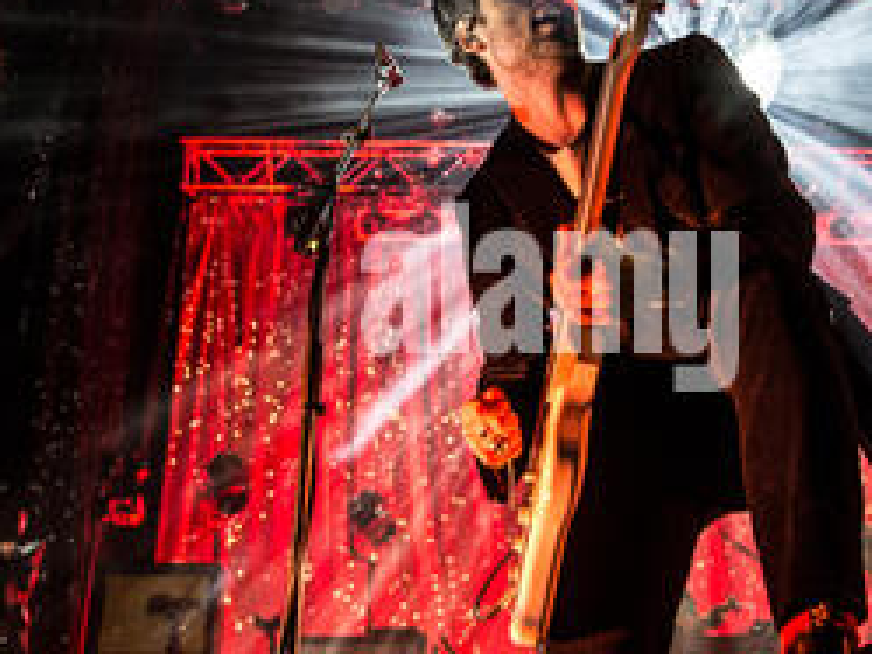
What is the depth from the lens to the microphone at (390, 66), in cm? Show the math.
Opposite edges: (377, 44), (393, 89)
Physical span across the line of sight ~ 15.6 cm
Apparent span = sqrt((393 - 377)**2 + (89 - 44)**2) = 48 px
Focal length ~ 900 px
Distance = focal length * physical span / apparent span = 900 * 15.6 / 48 = 292.5 cm
